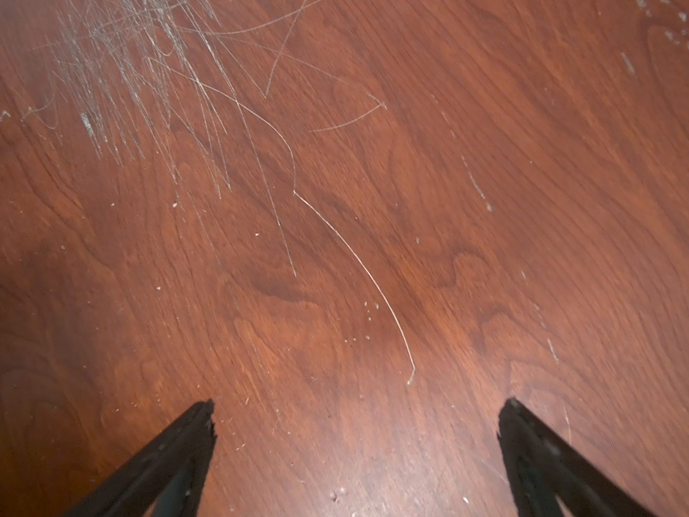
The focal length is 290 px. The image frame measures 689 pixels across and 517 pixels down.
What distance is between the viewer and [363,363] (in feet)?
0.508

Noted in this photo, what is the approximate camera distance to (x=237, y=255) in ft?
0.558

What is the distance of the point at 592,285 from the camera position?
0.137 metres

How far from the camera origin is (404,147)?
0.155 meters

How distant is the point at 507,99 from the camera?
14.7 cm

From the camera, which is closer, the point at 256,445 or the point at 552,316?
the point at 552,316

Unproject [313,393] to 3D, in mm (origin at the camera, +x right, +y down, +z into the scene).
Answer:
(-16, 68, 159)

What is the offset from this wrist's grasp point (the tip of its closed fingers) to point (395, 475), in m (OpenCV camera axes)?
(0.021, 0.055, 0.054)

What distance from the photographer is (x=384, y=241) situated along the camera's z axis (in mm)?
155

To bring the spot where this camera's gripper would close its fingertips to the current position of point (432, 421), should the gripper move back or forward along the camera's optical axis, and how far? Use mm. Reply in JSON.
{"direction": "forward", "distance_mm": 52}

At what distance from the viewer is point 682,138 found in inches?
5.24

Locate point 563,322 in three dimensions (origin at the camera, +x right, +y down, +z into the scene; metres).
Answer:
(0.109, 0.030, 0.139)

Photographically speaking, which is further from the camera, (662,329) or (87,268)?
(87,268)

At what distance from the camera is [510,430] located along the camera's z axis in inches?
3.46

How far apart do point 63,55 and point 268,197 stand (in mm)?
171

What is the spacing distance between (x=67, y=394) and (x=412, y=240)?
225 millimetres

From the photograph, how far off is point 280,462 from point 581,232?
0.632ft

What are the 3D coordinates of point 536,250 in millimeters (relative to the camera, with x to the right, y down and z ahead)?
(98, -4, 142)

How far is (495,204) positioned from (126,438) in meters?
0.243

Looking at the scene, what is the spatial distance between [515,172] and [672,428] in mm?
134

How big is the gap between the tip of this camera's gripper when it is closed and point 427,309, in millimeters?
71

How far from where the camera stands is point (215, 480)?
0.549 feet

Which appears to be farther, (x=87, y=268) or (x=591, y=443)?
(x=87, y=268)

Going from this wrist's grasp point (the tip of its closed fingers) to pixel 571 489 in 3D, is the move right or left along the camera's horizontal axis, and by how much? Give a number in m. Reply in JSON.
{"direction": "right", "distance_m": 0.045}

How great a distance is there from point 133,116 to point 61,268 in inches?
3.93
